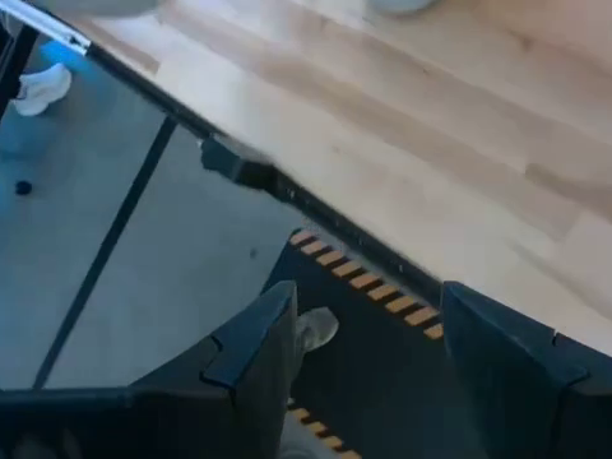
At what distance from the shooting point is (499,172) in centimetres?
29.1

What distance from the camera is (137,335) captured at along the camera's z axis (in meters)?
1.600

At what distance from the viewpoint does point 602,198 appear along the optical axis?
0.849 ft

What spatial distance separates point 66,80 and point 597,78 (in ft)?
7.177

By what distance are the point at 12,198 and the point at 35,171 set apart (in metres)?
0.201

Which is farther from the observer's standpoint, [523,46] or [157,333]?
[157,333]

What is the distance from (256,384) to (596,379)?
0.052 meters

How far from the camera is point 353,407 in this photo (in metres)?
1.161

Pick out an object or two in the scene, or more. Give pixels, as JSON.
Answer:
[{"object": "yellow-and-black striped strip", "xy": [355, 276]}]

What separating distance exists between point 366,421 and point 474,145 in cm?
102.9

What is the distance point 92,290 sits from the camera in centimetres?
174.2

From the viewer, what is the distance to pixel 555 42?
0.279 meters

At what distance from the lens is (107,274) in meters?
1.705

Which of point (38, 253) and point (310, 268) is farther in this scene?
point (38, 253)

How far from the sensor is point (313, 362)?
123.4 cm

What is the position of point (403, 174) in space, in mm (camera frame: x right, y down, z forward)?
(79, -44, 327)

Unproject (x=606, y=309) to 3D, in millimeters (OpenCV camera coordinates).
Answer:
(196, 52, 253)

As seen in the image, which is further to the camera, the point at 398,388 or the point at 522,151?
the point at 398,388
